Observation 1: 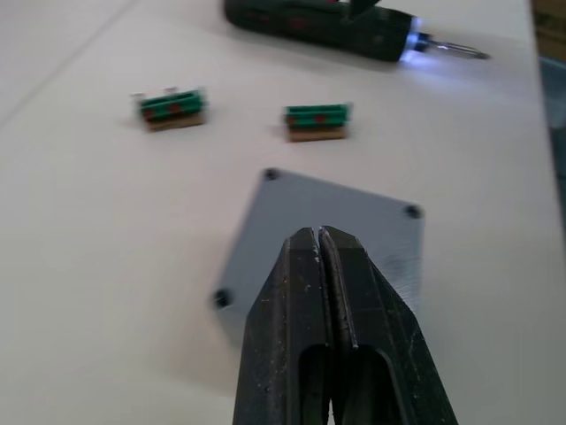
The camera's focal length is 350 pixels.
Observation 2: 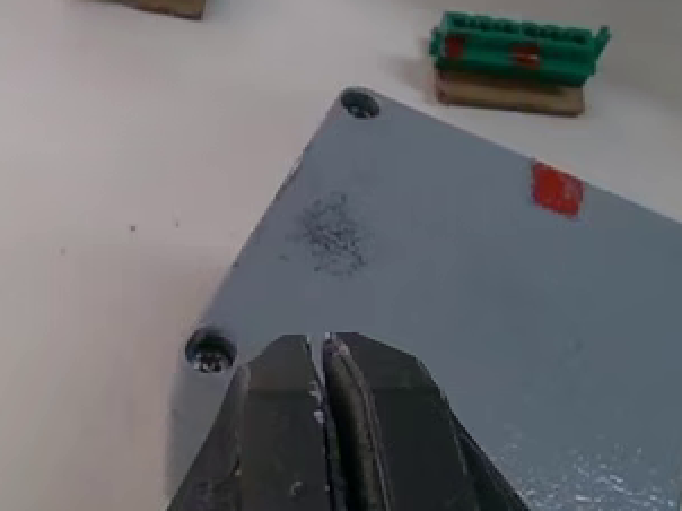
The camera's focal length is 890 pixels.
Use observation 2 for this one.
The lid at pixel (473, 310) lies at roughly 14.5 cm from the camera.
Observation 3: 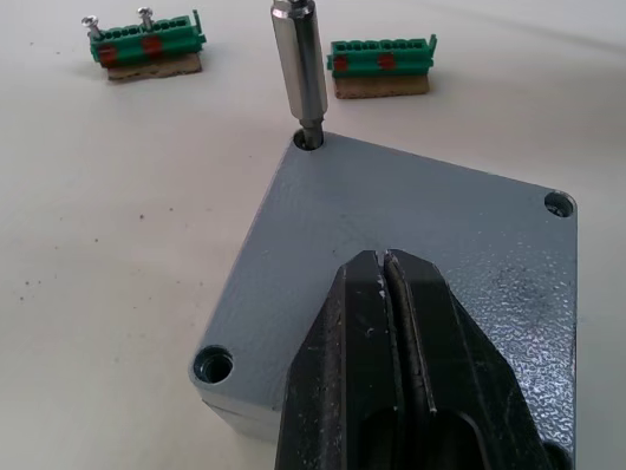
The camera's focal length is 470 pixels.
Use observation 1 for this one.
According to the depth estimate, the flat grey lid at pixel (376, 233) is 14.6 cm from the camera.
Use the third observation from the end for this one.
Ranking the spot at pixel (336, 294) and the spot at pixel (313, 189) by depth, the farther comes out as the spot at pixel (313, 189).
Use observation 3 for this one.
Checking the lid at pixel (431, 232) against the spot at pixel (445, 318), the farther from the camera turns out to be the lid at pixel (431, 232).
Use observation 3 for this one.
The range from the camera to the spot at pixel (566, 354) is 9.8 cm.
